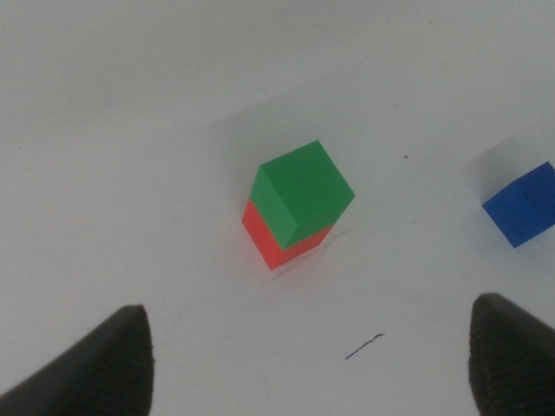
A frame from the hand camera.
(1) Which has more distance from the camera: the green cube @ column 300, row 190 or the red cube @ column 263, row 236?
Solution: the red cube
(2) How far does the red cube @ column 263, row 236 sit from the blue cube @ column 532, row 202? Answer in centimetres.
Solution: 23.1 cm
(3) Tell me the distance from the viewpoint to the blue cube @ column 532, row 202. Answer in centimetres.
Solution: 43.8 cm
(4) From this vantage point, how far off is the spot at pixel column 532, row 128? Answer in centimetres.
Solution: 55.0 cm
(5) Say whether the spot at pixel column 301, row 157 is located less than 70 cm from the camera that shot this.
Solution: yes
